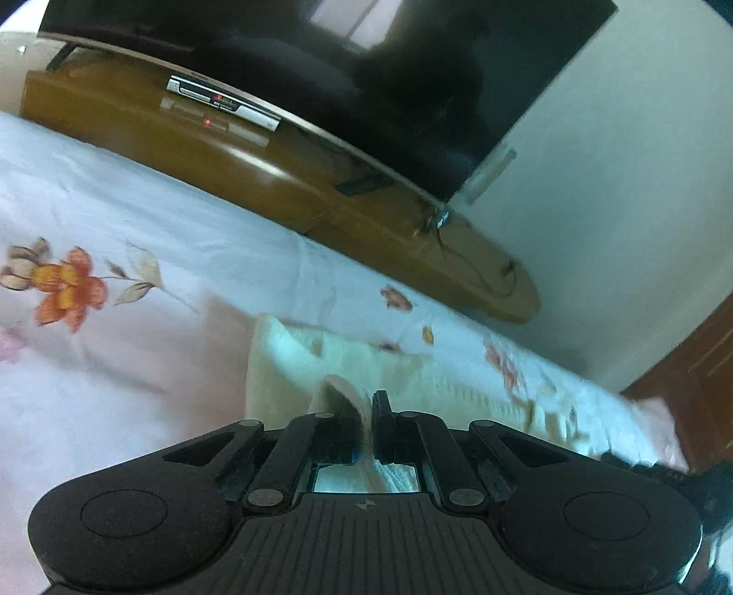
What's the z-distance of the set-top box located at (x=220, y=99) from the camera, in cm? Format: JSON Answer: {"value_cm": 52.7}
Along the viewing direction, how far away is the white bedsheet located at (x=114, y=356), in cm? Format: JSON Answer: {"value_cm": 11.3}
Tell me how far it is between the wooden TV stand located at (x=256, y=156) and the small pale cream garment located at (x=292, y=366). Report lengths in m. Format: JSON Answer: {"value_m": 0.512}
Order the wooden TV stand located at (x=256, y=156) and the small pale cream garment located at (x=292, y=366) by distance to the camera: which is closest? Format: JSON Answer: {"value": "small pale cream garment"}
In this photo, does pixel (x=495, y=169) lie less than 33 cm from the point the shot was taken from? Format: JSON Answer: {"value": false}
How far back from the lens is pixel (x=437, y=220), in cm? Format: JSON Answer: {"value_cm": 83.0}
